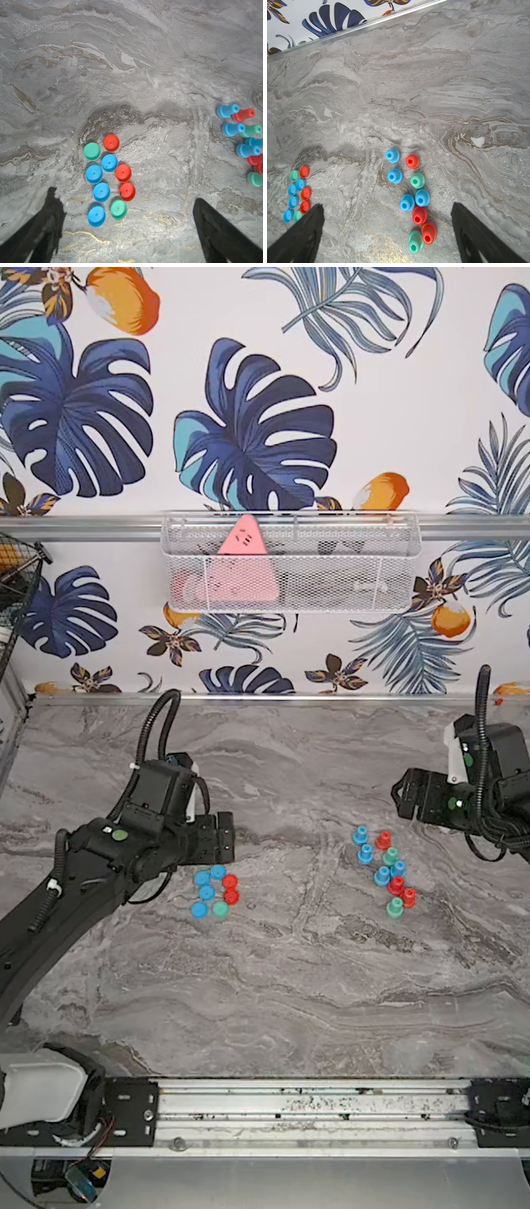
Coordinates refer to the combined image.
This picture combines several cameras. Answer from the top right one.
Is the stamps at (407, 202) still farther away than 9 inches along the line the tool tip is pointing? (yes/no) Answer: no
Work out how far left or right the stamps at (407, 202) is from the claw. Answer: Roughly 3 centimetres right.
